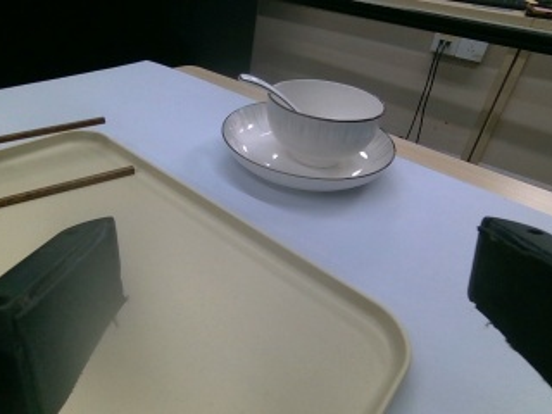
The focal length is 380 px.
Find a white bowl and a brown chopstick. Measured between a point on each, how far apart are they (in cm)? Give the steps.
White bowl: pixel (325, 133), depth ≈ 33.1 cm
Brown chopstick: pixel (112, 175), depth ≈ 34.4 cm
Offset in the image plane ≈ 19.6 cm
Depth offset = 34.4 - 33.1 = 1.3 cm
Total distance = √(offset in the image plane² + depth offset²) = √(19.6² + 1.3²) = 19.6 cm
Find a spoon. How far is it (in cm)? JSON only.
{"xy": [263, 85], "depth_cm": 36.8}
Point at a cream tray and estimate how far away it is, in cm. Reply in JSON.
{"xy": [247, 335], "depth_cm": 22.6}
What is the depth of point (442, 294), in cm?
26.9
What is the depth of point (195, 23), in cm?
134.2
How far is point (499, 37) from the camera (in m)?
1.085
